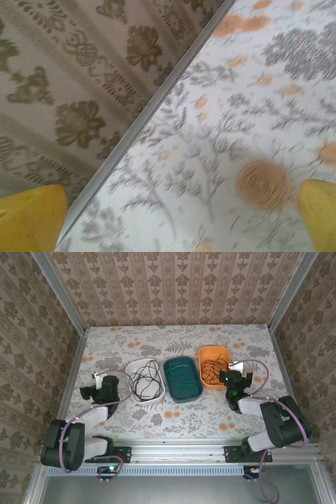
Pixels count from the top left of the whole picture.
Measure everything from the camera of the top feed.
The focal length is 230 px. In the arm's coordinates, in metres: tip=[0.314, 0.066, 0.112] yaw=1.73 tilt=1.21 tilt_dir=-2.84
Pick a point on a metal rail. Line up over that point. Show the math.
Metal rail: at (157, 102)
Where the gripper would land: (235, 244)
Gap right in the image: about -0.072 m
Gap up in the image: about 0.169 m
Image right, in the arm's axes = (cos(yaw), sin(yaw)) = (cos(1.73), sin(1.73)) = (-0.159, 0.987)
Image up, in the arm's axes = (-sin(yaw), cos(yaw)) = (-0.987, -0.159)
Move = gap right * image right + gap up * image up = -0.072 * (-0.159, 0.987) + 0.169 * (-0.987, -0.159) = (-0.155, -0.098) m
Target = tip + move = (0.314, 0.066) + (-0.155, -0.098) = (0.159, -0.032) m
Length of the move = sqrt((-0.155)^2 + (-0.098)^2) = 0.183 m
Lined up to begin with (within 0.02 m)? 0.183 >= 0.02, so no
